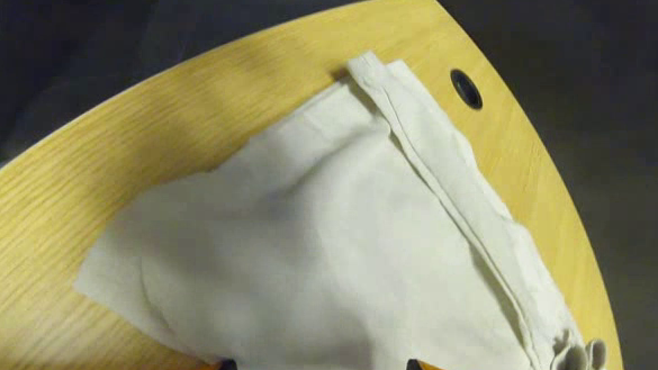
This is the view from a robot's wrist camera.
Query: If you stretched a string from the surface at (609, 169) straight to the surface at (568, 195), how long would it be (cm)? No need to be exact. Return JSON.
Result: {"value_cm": 9}
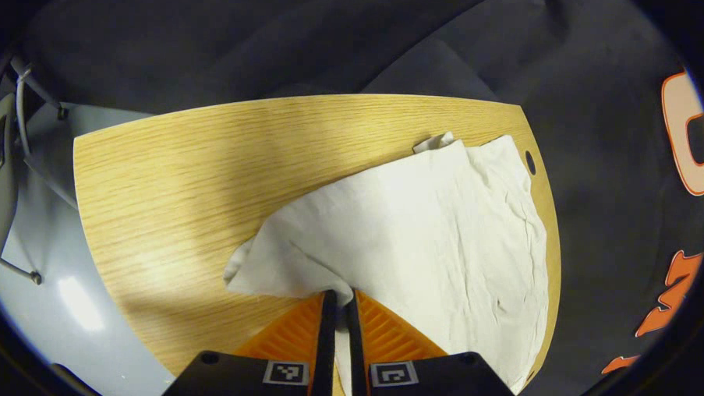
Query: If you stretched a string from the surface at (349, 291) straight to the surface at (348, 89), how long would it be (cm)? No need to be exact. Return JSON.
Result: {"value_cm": 73}
